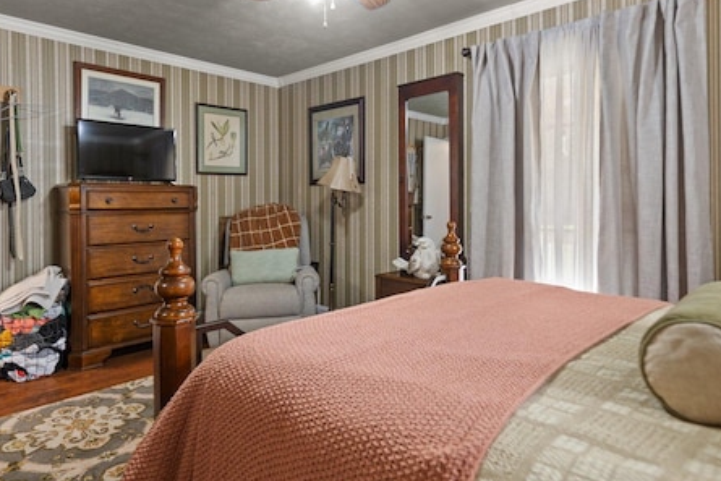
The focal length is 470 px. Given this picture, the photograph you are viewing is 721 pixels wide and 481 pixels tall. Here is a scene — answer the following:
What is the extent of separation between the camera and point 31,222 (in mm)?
3393

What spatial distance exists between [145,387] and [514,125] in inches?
112

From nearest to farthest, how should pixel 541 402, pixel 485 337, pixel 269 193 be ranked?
1. pixel 541 402
2. pixel 485 337
3. pixel 269 193

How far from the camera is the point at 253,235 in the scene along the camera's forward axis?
13.4 feet

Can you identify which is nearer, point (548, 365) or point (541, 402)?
point (541, 402)

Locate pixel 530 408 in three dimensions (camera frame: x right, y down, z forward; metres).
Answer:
(0.31, 0.31, 0.91)

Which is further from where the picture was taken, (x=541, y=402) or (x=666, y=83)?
(x=666, y=83)

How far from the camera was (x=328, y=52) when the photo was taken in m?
3.99

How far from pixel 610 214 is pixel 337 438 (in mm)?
2358

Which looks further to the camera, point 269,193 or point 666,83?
point 269,193

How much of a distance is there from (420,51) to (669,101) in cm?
181

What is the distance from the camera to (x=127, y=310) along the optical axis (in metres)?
3.47

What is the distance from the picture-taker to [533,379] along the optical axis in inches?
40.9

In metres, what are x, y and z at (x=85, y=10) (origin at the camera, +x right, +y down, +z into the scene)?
(-1.85, -1.54, 2.99)

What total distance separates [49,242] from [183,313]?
105 inches

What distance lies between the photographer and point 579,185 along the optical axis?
2853 millimetres

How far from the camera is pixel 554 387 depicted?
1.02 m

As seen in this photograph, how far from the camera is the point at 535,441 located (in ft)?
2.64

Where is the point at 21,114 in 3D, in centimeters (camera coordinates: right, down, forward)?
(-246, -92, 326)

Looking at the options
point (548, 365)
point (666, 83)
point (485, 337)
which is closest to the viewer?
point (548, 365)

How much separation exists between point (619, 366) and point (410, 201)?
2.74 meters

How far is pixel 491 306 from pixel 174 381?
1109mm

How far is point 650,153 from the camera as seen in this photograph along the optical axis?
2529 mm
